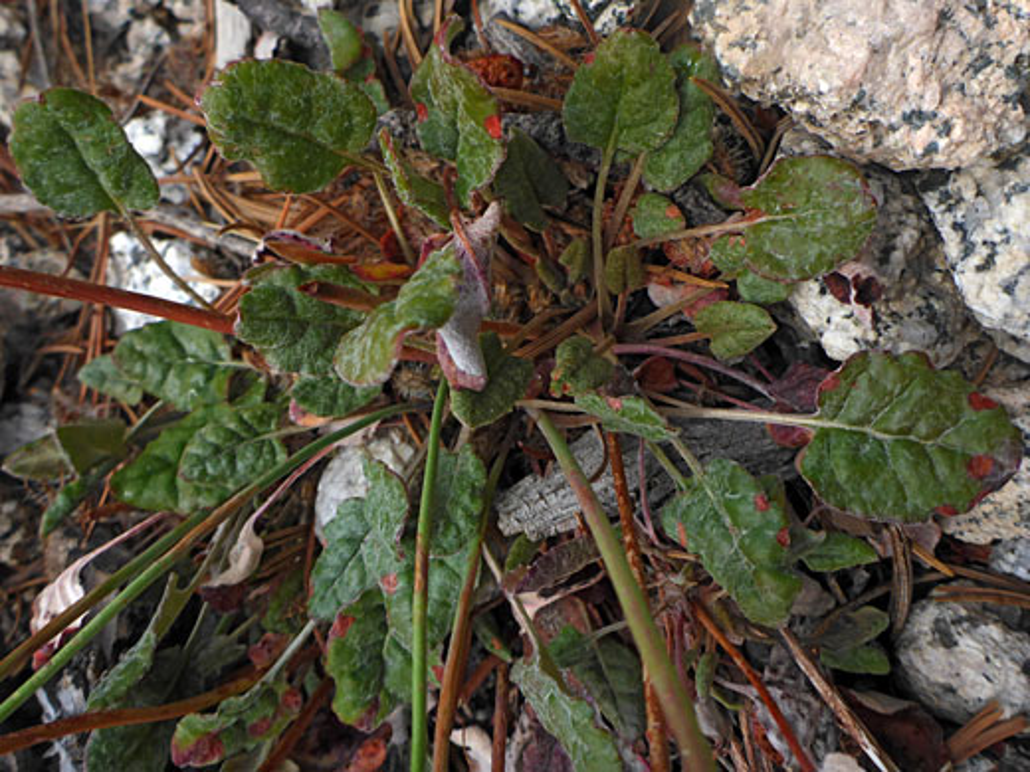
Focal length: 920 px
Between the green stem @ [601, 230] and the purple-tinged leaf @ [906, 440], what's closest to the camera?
The purple-tinged leaf.
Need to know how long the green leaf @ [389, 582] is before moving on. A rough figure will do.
Roughly 5 centimeters.
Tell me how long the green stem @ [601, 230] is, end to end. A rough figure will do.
Roughly 3 centimeters.
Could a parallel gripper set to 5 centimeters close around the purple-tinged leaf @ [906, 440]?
Yes.
